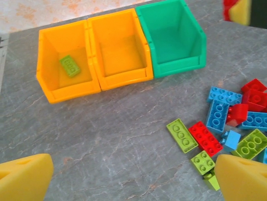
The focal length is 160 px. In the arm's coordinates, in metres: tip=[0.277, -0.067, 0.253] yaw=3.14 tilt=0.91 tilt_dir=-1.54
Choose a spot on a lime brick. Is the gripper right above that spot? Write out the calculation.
Lime brick: at (70, 65)
Where the gripper would land: (142, 175)
Error right in the picture ≈ -0.176 m
Error up in the picture ≈ 0.261 m
Picture right, in the arm's axes = (cos(yaw), sin(yaw)) = (cos(3.14), sin(3.14)) = (-1.000, 0.002)
Picture up, in the arm's axes = (-sin(yaw), cos(yaw)) = (-0.002, -1.000)
Move = error right * picture right + error up * picture up = -0.176 * (-1.000, 0.002) + 0.261 * (-0.002, -1.000) = (0.175, -0.261) m
New position = tip + move = (0.277, -0.067) + (0.175, -0.261) = (0.452, -0.328) m
Length of the move = sqrt(0.175^2 + (-0.261)^2) = 0.314 m
Lined up (within 0.02 m)? 0.314 >= 0.02, so no
